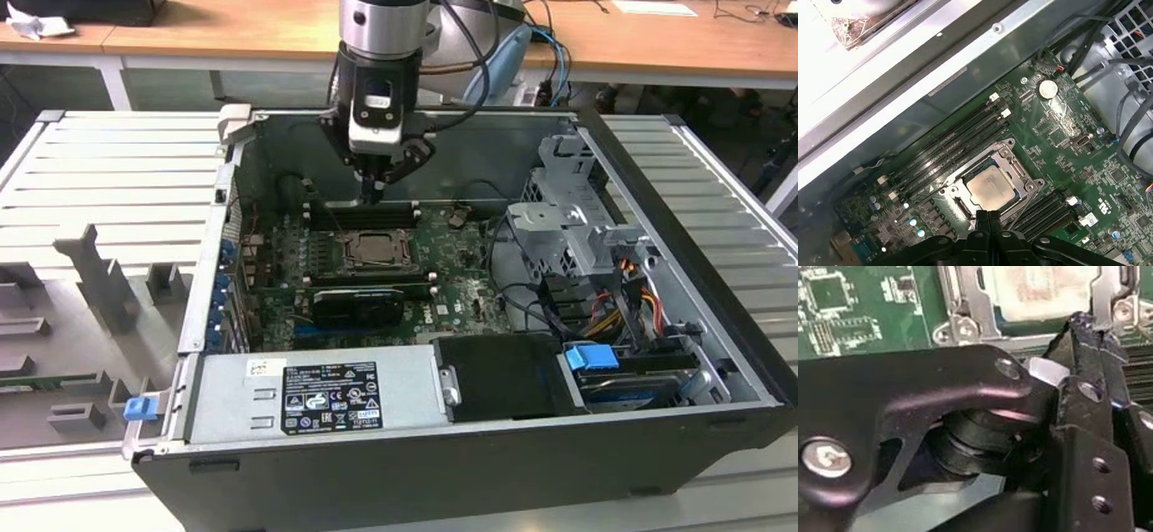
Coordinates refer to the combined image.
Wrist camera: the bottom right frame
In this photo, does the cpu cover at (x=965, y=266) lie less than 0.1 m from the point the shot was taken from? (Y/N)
N
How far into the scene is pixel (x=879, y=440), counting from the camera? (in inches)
Approximately 3.2 in.
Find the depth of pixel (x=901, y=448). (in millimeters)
That's 96 mm.
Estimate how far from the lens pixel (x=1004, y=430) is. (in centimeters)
It's roughly 11.1 cm from the lens.
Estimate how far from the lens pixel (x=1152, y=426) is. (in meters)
0.122 m.
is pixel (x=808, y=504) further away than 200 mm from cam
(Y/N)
N
